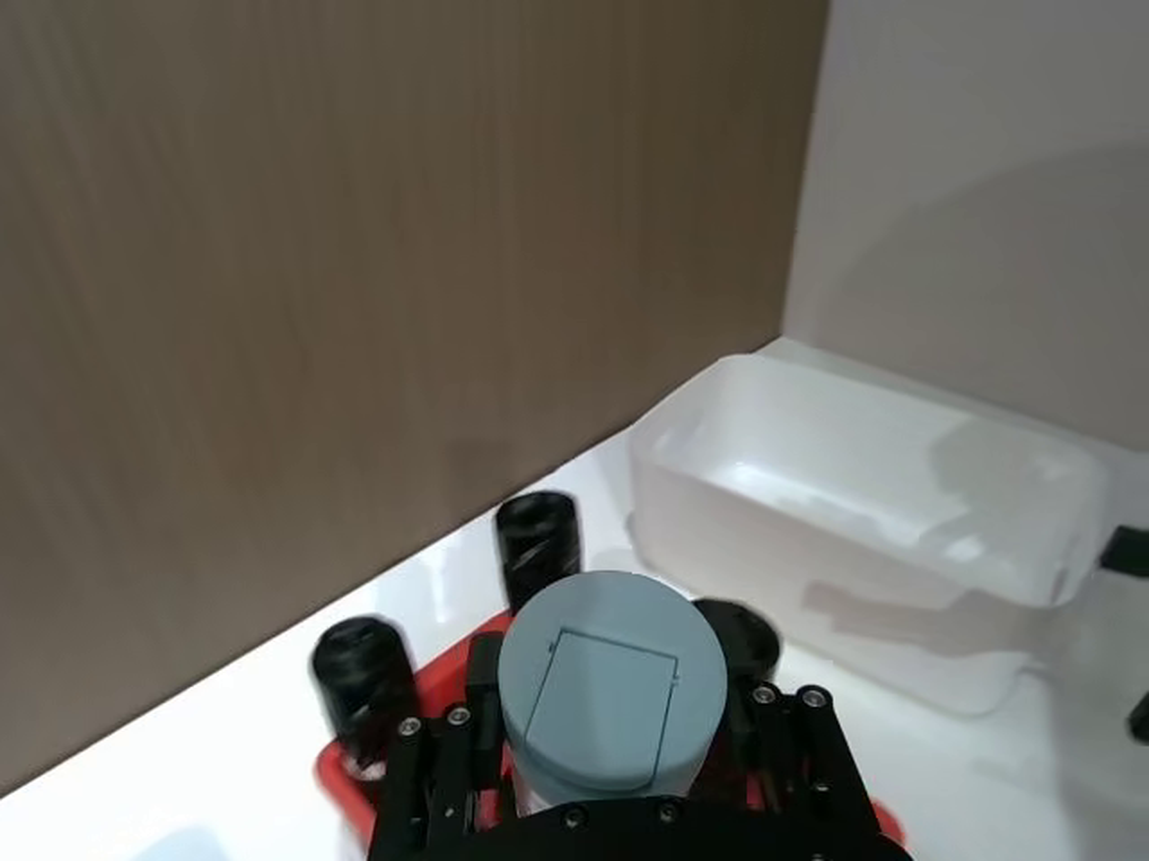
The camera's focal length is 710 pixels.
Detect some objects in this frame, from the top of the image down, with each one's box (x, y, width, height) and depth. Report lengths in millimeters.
white plastic bin: [630, 355, 476, 359]; 586 mm
black cylinder: [496, 491, 86, 122]; 366 mm
red tray: [316, 612, 589, 233]; 401 mm
black cylinder: [311, 617, 107, 153]; 306 mm

